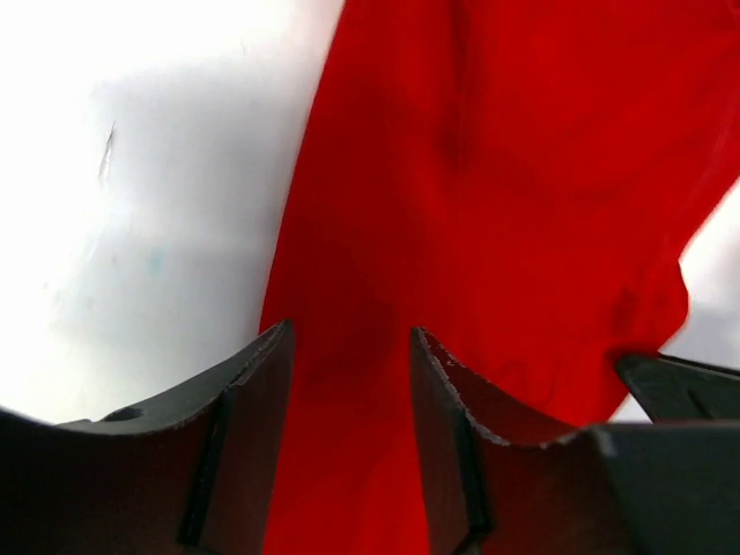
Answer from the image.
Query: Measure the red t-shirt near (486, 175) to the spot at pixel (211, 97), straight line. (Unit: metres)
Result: 0.104 metres
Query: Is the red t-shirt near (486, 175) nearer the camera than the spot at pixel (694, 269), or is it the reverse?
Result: The red t-shirt near (486, 175)
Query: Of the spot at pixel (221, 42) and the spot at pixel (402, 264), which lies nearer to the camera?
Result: The spot at pixel (221, 42)
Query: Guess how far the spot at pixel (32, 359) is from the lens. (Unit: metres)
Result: 0.132 metres
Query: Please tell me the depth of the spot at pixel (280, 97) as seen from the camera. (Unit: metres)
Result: 0.137 metres
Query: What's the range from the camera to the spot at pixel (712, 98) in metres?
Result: 0.212 metres
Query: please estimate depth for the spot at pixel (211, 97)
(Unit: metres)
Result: 0.128 metres
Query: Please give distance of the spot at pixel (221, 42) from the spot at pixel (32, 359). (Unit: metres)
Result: 0.107 metres
